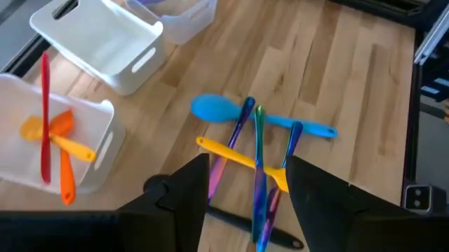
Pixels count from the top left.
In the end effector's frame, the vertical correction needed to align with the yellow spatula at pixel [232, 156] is 12 centimetres down.
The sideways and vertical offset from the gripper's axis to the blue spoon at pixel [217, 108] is 3 centimetres left and 6 centimetres down.
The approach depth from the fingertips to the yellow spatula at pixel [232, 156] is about 24 centimetres.
